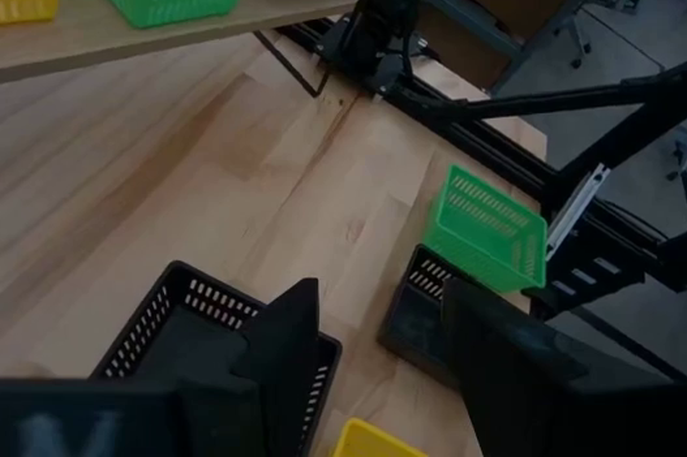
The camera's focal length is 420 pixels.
Which direction, left or right, would a camera pan that heads toward the green basket seen at (151, 7)? Answer: Left.
Someone sharing the camera's viewpoint is told to glance toward the green basket seen at (151, 7). With 12 o'clock straight ahead, should they glance nearer 3 o'clock or 9 o'clock? Answer: 9 o'clock.
Looking at a transparency of this image from the side where it reads correctly, is the black basket seen at (185, 289) to the right or left? Answer: Left.
